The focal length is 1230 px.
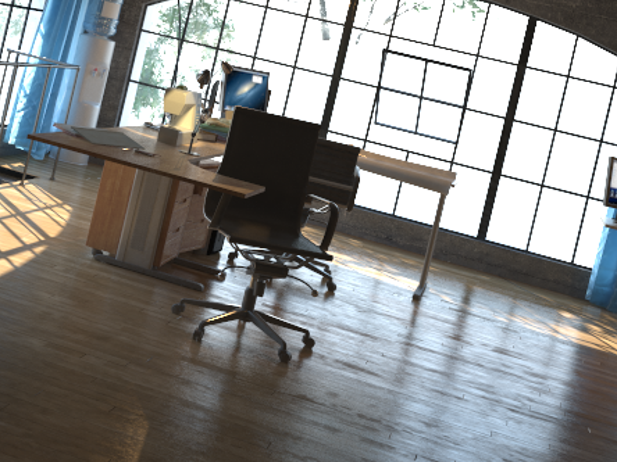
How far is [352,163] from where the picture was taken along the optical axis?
7.23 metres

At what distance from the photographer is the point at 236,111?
574 cm

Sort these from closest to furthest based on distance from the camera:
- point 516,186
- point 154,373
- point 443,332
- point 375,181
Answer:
point 154,373 < point 443,332 < point 516,186 < point 375,181

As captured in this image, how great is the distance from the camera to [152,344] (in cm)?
524

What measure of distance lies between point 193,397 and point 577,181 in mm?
15811

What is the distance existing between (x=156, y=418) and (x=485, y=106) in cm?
1769

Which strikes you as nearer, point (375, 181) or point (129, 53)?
point (129, 53)

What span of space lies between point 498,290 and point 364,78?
14.6 m

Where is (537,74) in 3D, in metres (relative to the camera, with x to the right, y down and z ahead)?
(3.90, -2.69, 21.29)

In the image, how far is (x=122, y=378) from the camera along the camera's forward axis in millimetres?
4691

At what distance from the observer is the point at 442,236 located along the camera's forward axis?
961 centimetres

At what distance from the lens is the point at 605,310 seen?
924 centimetres

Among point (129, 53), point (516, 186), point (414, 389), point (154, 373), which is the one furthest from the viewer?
point (516, 186)

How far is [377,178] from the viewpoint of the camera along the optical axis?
21.8 m

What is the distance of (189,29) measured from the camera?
115ft

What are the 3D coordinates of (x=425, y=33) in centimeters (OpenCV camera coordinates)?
(221, -368, 2303)

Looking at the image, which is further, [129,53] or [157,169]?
[129,53]

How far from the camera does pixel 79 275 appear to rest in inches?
240

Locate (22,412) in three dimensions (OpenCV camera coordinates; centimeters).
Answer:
(-93, 58, 405)

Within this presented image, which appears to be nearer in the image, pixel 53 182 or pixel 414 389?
pixel 414 389

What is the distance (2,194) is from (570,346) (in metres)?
3.55

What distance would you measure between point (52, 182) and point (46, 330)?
373cm

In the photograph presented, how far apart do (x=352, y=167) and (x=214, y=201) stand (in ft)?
5.14
